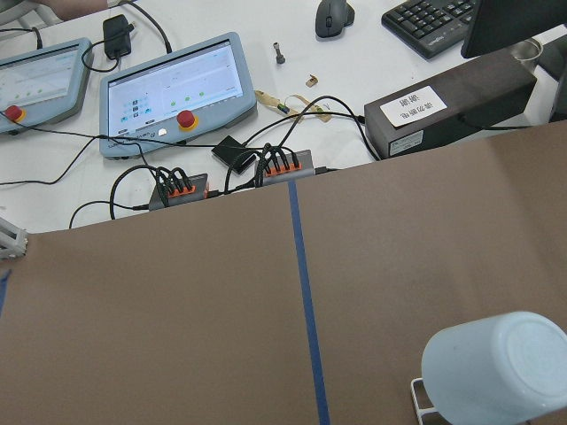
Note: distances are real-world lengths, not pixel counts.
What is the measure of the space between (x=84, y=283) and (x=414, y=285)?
1.311ft

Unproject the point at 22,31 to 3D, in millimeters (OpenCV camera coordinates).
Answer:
(-673, -462, 1046)

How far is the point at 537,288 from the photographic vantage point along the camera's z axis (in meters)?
0.407

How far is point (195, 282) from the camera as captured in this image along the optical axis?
0.488m

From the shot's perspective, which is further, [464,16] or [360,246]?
[464,16]

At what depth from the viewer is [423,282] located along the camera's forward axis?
0.432m

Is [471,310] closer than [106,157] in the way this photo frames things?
Yes

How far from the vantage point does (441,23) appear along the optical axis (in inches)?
28.52

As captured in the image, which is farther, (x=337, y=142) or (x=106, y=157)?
(x=106, y=157)

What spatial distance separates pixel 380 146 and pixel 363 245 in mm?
203

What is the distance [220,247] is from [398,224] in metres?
0.214

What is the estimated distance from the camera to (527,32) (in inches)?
20.17

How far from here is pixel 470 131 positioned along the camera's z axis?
60.8 centimetres

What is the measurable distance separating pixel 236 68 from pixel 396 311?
0.539m

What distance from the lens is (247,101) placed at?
0.712 meters

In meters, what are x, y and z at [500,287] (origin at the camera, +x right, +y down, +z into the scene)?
(0.218, 0.077, 0.415)

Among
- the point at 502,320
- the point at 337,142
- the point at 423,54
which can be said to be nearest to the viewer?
the point at 502,320

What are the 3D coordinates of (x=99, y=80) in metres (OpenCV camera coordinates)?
(-0.396, -0.281, 0.877)

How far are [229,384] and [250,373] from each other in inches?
0.98

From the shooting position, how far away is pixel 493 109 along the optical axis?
22.96 inches

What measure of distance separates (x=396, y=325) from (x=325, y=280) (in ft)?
0.288

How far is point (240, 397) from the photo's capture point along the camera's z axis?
16.37 inches

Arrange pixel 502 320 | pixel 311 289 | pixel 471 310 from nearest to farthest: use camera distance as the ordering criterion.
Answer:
pixel 502 320 → pixel 471 310 → pixel 311 289
